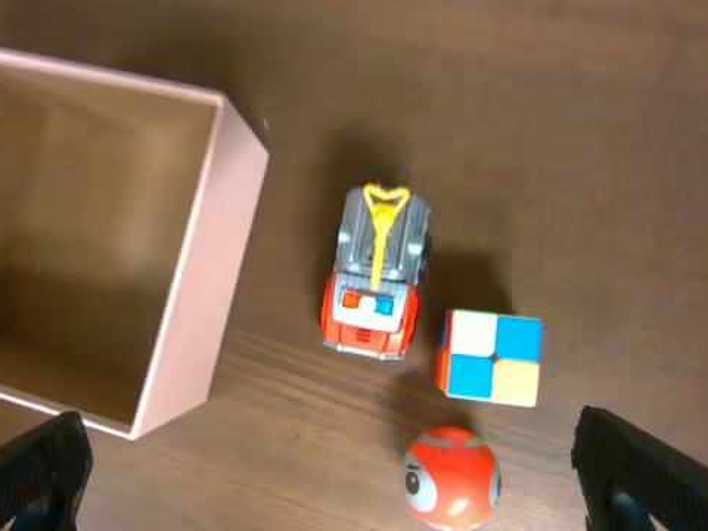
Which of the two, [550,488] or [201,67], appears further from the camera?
[201,67]

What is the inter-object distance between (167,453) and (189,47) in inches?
12.02

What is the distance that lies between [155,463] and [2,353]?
13.3cm

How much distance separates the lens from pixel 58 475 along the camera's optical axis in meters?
0.082

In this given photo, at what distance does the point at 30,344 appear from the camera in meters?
0.347

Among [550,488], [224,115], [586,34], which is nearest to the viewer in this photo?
[224,115]

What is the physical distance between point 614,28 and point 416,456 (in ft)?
1.040

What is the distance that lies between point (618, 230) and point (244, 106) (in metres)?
0.277

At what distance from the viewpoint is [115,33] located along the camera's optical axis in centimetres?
36.4

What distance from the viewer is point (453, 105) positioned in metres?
0.344

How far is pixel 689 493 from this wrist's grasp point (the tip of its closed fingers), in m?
0.059

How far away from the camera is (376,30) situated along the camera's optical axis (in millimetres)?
352

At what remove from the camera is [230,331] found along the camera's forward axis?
1.116 feet

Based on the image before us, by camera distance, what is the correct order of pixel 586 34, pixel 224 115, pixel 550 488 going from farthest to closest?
1. pixel 586 34
2. pixel 550 488
3. pixel 224 115

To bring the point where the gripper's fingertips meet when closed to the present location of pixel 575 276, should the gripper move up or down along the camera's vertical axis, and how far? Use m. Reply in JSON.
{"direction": "up", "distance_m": 0.027}

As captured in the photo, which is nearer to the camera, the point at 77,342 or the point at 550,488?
the point at 550,488

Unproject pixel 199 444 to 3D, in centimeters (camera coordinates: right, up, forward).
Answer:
(-11.1, -12.8, 33.5)

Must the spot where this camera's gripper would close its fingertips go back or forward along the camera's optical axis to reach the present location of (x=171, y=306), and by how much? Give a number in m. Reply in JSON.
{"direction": "forward", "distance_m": 0.144}

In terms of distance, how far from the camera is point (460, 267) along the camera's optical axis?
334 millimetres

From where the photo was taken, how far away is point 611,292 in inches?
12.93

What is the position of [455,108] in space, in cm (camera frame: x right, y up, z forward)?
(7.1, 11.1, 34.4)

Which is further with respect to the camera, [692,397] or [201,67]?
[201,67]

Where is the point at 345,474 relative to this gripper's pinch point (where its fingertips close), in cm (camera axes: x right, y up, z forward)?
(0.1, -10.9, 23.3)

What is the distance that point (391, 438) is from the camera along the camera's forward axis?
328mm

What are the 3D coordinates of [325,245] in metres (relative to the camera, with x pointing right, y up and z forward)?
(-0.021, 0.014, 0.341)

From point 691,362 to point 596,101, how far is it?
0.601 ft

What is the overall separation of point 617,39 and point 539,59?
0.054 m
